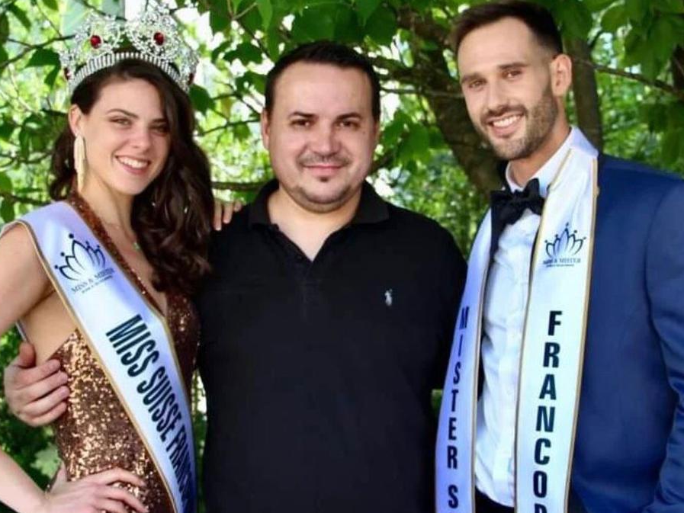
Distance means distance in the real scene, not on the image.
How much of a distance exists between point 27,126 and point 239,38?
782mm

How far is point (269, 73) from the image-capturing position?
2832 mm

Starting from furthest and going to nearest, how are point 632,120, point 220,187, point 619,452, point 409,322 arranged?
point 632,120 > point 220,187 > point 409,322 > point 619,452

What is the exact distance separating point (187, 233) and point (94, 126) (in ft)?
1.07

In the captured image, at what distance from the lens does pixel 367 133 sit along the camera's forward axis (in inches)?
107

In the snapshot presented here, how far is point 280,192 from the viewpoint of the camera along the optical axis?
276 cm

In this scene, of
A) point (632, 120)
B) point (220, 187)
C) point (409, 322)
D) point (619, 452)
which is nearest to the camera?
point (619, 452)

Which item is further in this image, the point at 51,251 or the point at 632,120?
the point at 632,120

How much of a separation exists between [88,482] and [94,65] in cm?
93

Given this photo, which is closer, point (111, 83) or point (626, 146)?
point (111, 83)

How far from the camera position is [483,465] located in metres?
2.52

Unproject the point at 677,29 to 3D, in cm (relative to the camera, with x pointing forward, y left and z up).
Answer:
(300, -87, 59)

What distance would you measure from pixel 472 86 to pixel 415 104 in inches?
116

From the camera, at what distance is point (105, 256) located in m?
2.56

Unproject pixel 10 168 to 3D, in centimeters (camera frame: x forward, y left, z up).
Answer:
(447, 130, 35)

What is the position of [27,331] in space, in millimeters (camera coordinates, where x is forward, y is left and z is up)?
(2469, 680, -161)

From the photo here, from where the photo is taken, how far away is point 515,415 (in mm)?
2345

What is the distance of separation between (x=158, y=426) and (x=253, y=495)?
259 millimetres

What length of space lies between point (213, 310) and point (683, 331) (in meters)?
1.06

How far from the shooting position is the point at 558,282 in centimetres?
225

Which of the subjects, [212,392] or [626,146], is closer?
[212,392]

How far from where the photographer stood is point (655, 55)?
10.1ft

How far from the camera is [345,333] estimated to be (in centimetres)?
253
